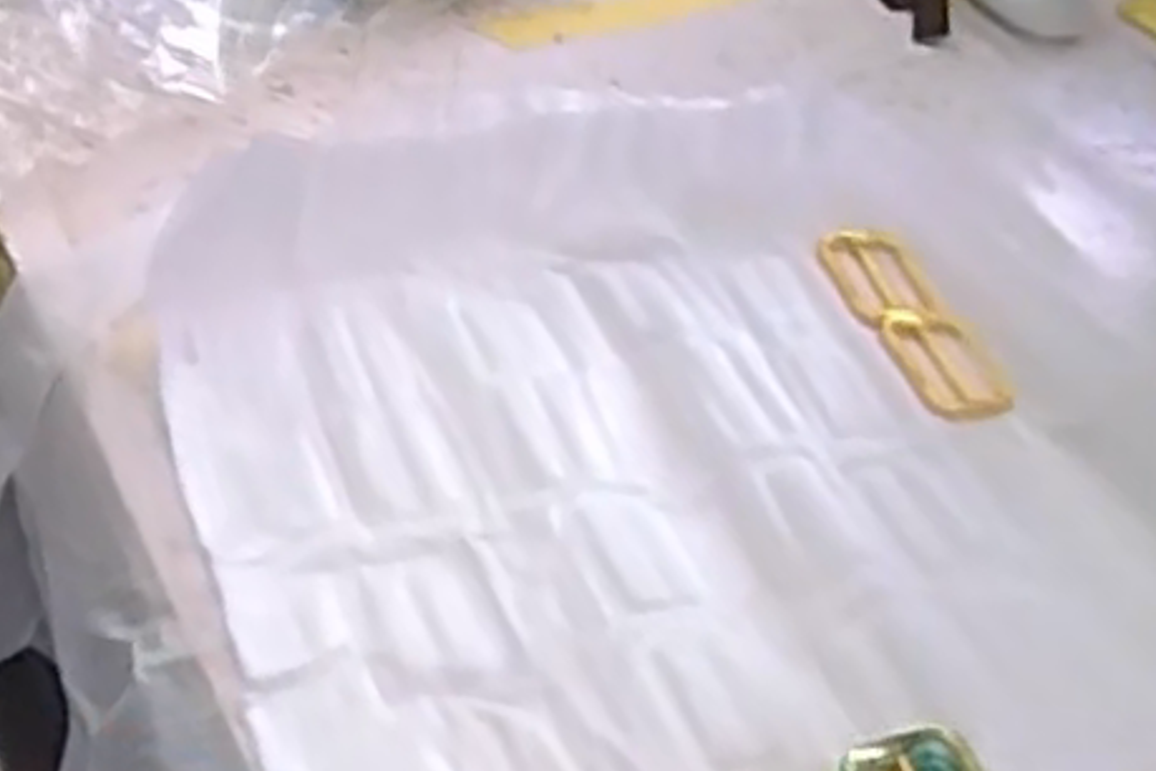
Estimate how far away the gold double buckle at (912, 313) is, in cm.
54.6
